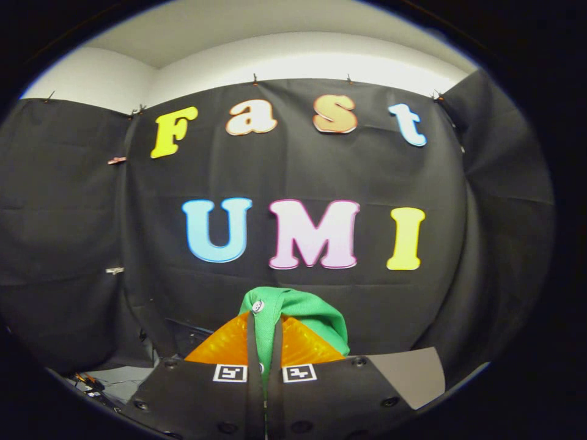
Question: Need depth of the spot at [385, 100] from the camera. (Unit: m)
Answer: 0.767

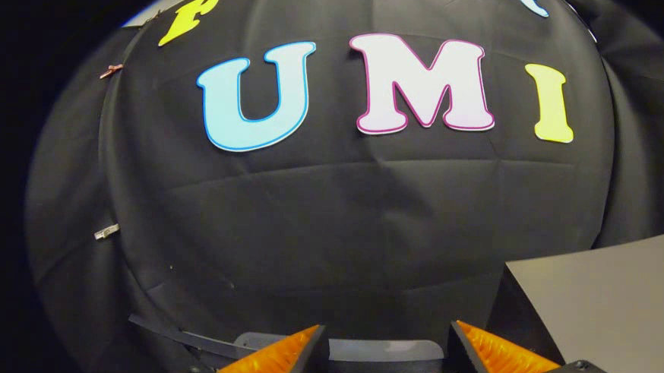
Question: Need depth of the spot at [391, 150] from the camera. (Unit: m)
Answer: 0.562

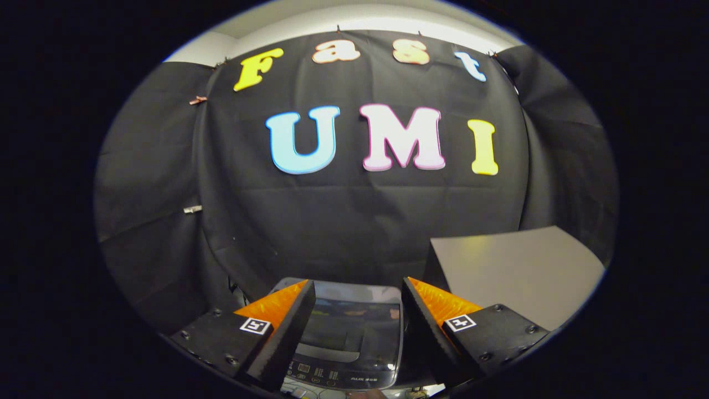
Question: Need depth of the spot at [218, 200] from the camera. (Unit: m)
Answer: 0.744

